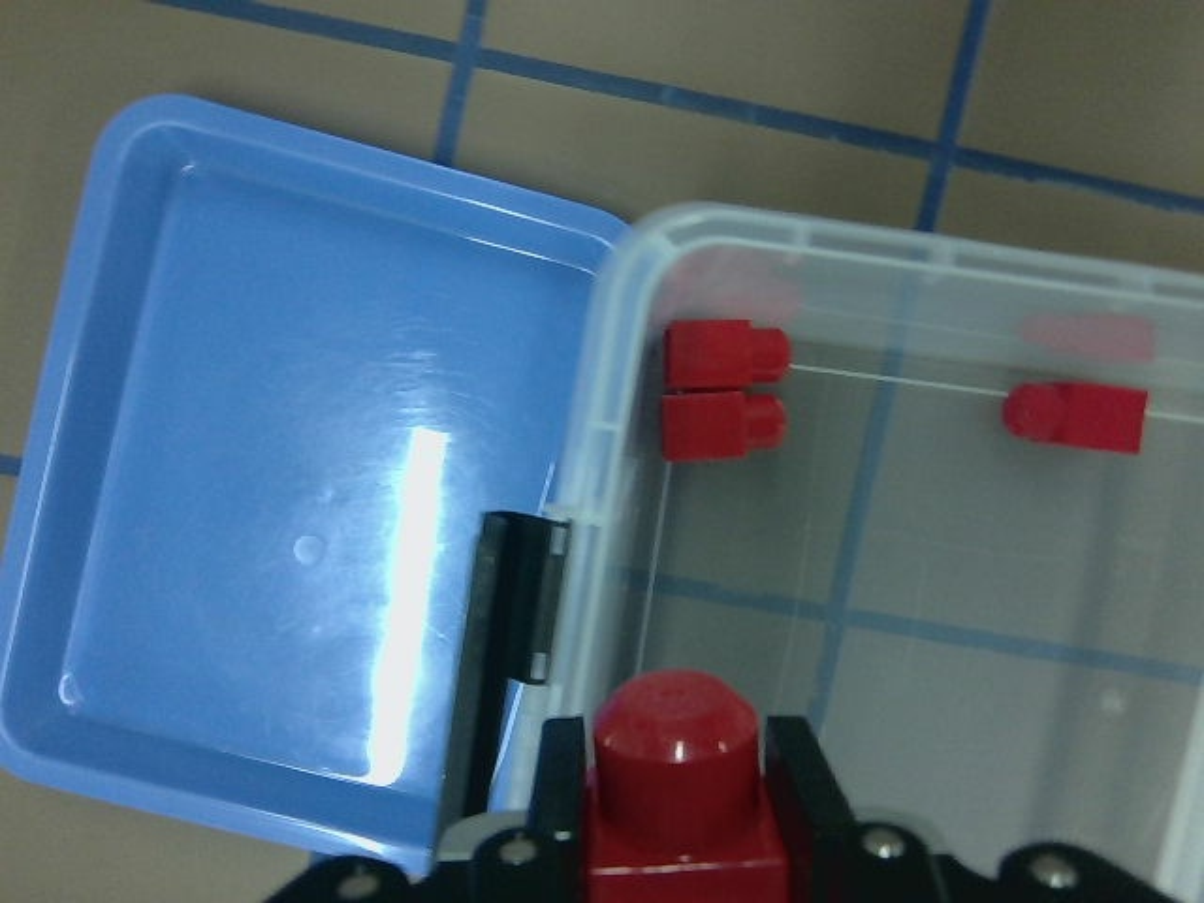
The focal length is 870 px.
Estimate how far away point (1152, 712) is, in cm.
44.6
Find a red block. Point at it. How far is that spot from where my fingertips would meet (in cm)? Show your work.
Where the fingertips would meet: at (674, 767), depth ~ 16.0 cm
Red block: at (1080, 414), depth ~ 40.1 cm
Forward = object depth - fingertip depth = 40.1 - 16.0 = 24.1 cm
Right of the fingertips ~ 20.6 cm
Down from the fingertips ~ -7.6 cm
Total distance = sqrt(forward**2 + right**2 + down**2) = sqrt(24.1**2 + 20.6**2 + (-7.6)**2) = 32.6 cm
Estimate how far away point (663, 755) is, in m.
0.13
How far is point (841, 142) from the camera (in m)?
0.42
